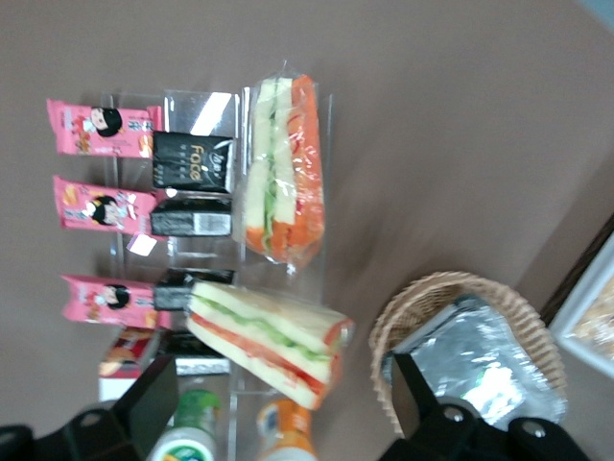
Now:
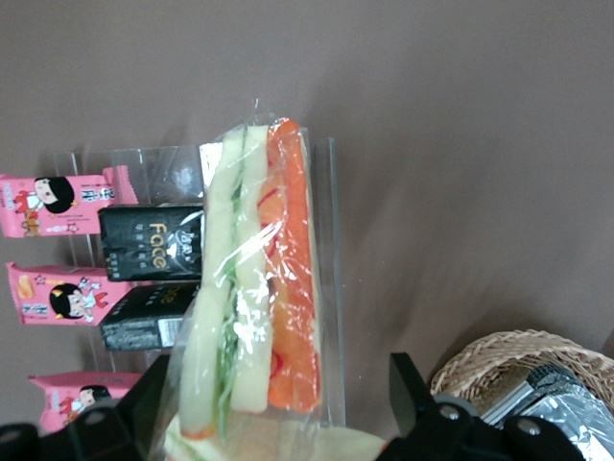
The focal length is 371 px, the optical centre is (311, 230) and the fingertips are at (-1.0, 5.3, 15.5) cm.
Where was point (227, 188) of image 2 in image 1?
[267, 111]
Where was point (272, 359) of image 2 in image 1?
[296, 206]
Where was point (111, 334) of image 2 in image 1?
[157, 221]
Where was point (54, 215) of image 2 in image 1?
[103, 138]
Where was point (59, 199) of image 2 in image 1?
[109, 126]
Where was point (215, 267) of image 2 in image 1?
[261, 153]
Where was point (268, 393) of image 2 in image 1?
[294, 217]
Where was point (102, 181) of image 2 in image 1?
[146, 115]
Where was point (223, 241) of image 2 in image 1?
[265, 140]
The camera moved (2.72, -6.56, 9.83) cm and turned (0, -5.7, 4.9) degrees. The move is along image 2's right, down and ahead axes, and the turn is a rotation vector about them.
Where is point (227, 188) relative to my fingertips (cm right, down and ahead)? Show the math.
In image 1: (267, 111)
Lens distortion: small
With the camera's turn undone = (267, 111) rotated by (0, 5.7, -4.9) degrees = (294, 115)
Disparity in y = 115 - 188 = -73 px
Pixels from centre = 115 - 230 = -115 px
Depth = (focal length · move down - pixels from centre · move ahead) / disparity = (371 · (-6.56) - (-115) · 9.83) / (-73) = (-2433.76 - (-1130.45)) / (-73) = -1303.31 / (-73) = 17.9 cm
Right of the camera = (x - centre x) · depth / focal length = (227 - 311) · 17.9 / 371 = -4.1 cm
Down from the camera = (y - centre y) · depth / focal length = (188 - 230) · 17.9 / 371 = -2.0 cm
From the fingertips = (right, down, depth) - fingertips = (-4.1, -2.0, 17.9) - (-1.0, 5.3, 15.5) = (-3.1, -7.3, 2.4) cm
Between the fingers? no
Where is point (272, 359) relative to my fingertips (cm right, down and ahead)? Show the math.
In image 1: (296, 206)
Lens distortion: small
With the camera's turn undone = (296, 206) rotated by (0, 5.7, -4.9) degrees = (331, 206)
Disparity in y = 206 - 359 = -153 px
Pixels from centre = 206 - 230 = -24 px
Depth = (focal length · move down - pixels from centre · move ahead) / disparity = (371 · (-6.56) - (-24) · 9.83) / (-153) = (-2433.76 - (-235.92)) / (-153) = -2197.84 / (-153) = 14.4 cm
Right of the camera = (x - centre x) · depth / focal length = (272 - 311) · 14.4 / 371 = -1.5 cm
Down from the camera = (y - centre y) · depth / focal length = (359 - 230) · 14.4 / 371 = 5.0 cm
From the fingertips = (right, down, depth) - fingertips = (-1.5, 5.0, 14.4) - (-1.0, 5.3, 15.5) = (-0.5, -0.3, -1.1) cm
Between the fingers? yes
